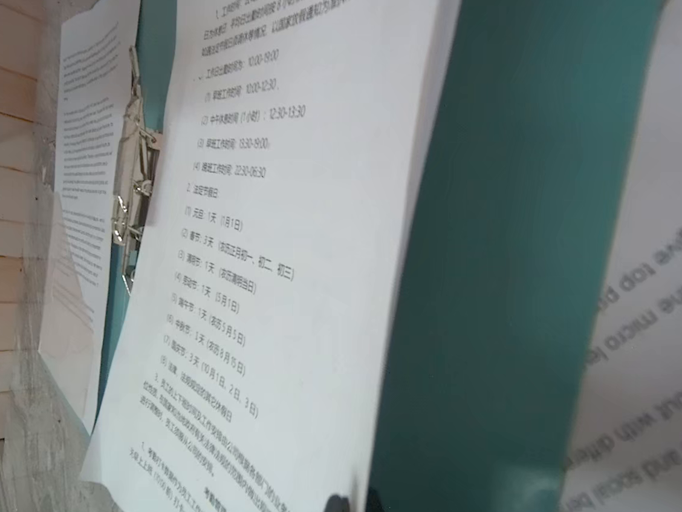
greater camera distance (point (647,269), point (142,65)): Point (142,65).
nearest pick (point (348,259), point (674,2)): Point (674,2).
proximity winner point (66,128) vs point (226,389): Point (226,389).
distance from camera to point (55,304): 15 inches.
